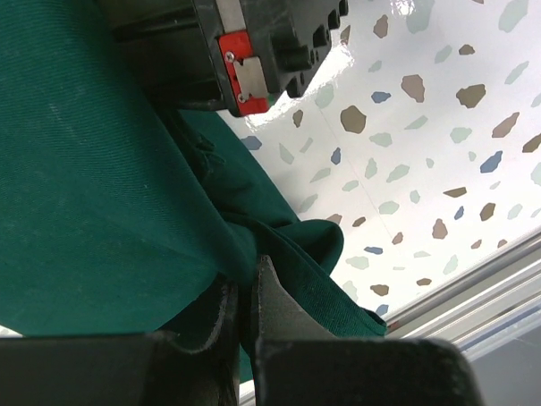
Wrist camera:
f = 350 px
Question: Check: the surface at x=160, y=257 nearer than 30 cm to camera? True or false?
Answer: True.

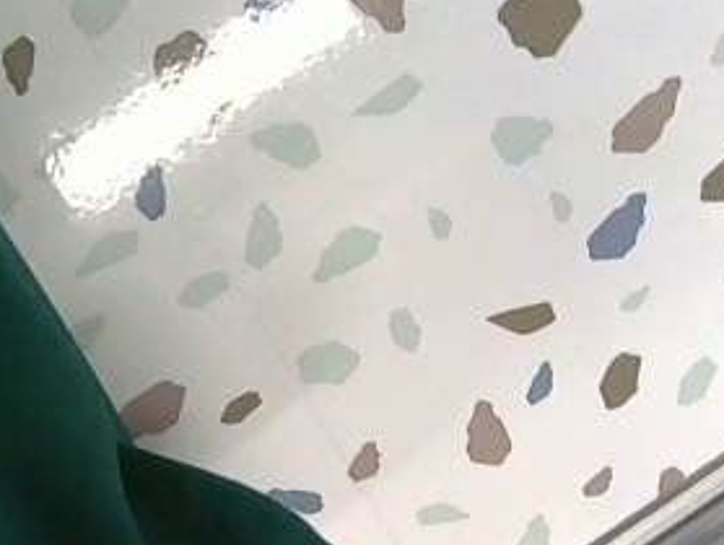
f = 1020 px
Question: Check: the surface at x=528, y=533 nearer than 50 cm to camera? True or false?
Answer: True.

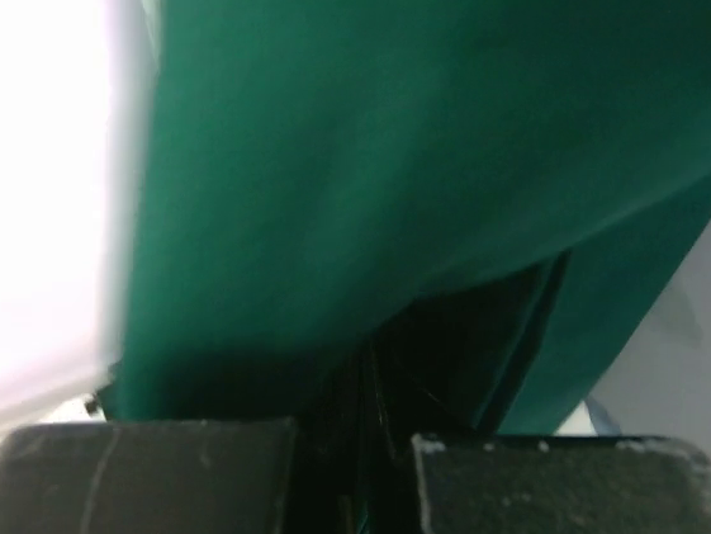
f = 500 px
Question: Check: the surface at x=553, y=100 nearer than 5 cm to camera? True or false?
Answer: False.

